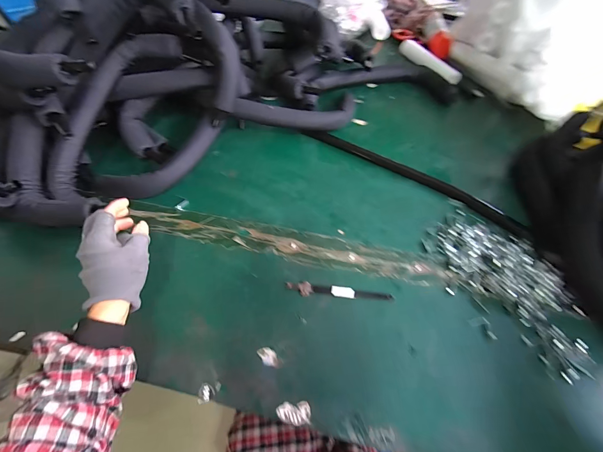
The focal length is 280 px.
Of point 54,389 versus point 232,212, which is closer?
point 54,389

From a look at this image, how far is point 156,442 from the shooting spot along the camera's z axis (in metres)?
1.031

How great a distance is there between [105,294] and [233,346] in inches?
7.44

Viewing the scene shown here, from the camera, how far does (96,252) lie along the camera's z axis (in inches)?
13.16

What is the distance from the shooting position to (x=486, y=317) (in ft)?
1.460

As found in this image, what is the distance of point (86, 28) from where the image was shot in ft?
1.698

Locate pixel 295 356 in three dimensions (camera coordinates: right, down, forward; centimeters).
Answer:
(-0.8, 19.3, 41.9)

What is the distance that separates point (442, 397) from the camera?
0.394 meters

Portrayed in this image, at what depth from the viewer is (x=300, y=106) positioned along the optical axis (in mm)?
738

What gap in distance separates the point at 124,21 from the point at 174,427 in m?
1.295

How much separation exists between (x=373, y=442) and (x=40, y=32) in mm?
832

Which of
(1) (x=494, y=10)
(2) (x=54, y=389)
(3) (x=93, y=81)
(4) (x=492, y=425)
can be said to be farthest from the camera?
(1) (x=494, y=10)

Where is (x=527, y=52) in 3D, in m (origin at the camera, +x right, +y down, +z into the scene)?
(0.526, -0.405, 0.658)

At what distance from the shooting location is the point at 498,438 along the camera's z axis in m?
0.372

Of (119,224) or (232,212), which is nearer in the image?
(119,224)

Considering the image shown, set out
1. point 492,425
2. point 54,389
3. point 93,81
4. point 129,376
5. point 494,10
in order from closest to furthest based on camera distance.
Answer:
point 54,389
point 129,376
point 492,425
point 93,81
point 494,10

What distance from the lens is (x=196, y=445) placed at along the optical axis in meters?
1.057

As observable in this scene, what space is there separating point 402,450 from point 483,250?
1.096ft

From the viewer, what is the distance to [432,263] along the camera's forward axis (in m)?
0.503

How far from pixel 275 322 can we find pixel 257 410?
0.118m

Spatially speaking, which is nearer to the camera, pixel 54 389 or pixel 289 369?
pixel 54 389

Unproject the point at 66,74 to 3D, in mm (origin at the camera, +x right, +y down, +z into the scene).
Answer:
(-367, -237, 441)

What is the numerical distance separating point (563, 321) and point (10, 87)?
0.983 m
